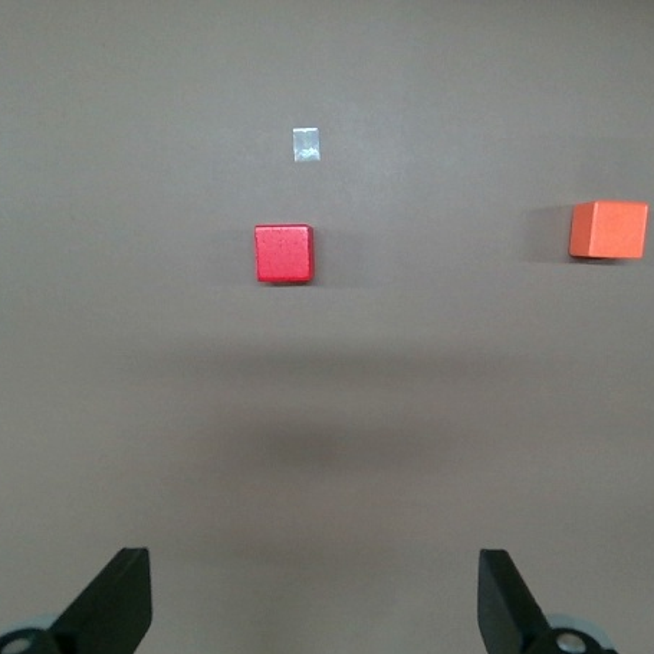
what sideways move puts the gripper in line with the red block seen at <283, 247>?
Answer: 5.0 cm left
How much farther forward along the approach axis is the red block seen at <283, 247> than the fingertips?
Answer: 34.2 cm
